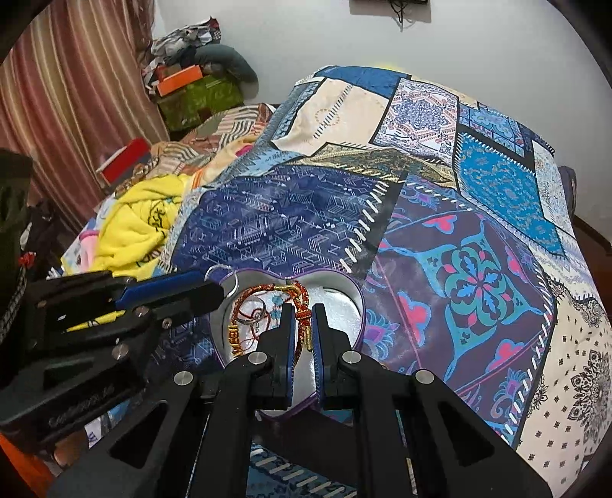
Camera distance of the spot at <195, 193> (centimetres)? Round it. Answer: Roughly 29 cm.
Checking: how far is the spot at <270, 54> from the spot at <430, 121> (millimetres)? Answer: Around 1264 mm.
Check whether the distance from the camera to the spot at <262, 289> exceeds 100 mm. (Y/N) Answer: Y
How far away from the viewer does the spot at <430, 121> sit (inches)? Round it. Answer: Close to 16 in.
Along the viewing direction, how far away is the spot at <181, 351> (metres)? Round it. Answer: 0.16 m.
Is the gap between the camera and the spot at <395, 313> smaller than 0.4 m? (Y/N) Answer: Y
